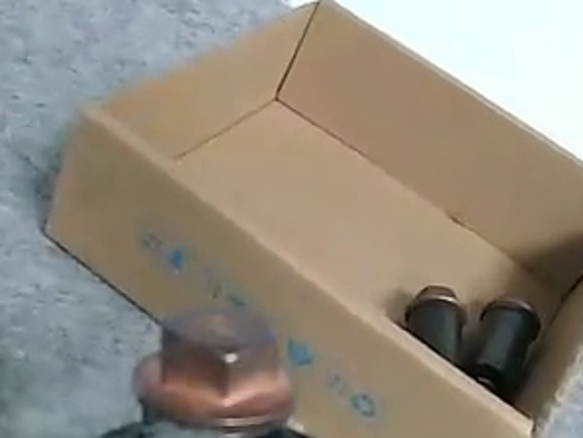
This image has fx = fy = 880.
Can you tell me which is farther away, the spot at <570, 354> or the bolt at <212, 376>?
the spot at <570, 354>
Compute the depth of the cardboard box at <173, 261> in camera coordinates.
0.251 m
In this image, which is closer: the spot at <257, 421> or the spot at <556, 184>?
the spot at <257, 421>
how far away is the spot at <527, 333> from the camera in this shot
0.300 m
Depth of the spot at <470, 110> from the viewer?
0.348 m
how far away is the spot at <486, 309> from the camera in this shot
0.310 m
Depth reading at the spot at <433, 415>?
0.226 m
